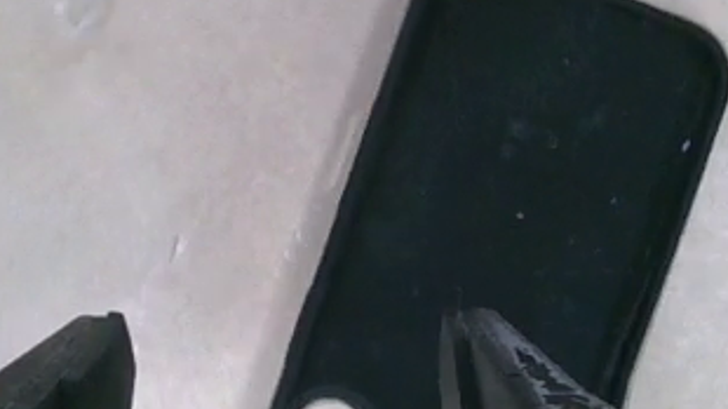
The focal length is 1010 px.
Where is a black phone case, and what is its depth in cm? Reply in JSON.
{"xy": [543, 118], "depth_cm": 23.5}
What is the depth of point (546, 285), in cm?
23.6
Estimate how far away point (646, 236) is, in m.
0.237
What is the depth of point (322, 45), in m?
0.234
